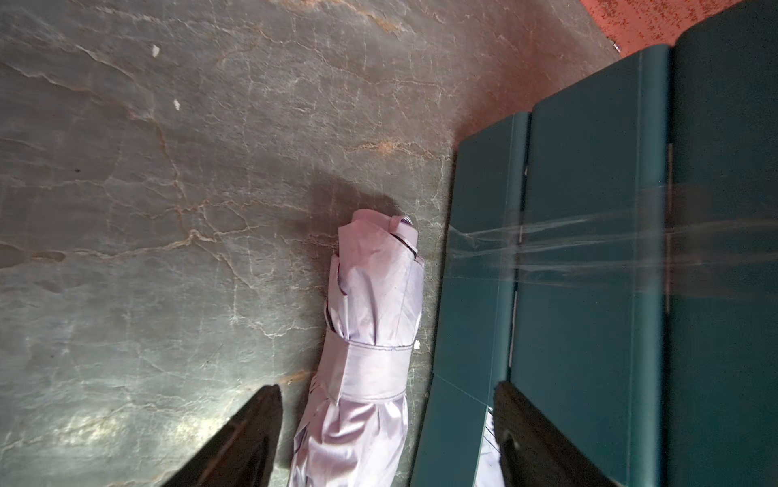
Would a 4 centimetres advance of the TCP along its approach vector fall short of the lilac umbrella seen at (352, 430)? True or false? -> False
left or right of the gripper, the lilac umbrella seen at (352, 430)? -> Left
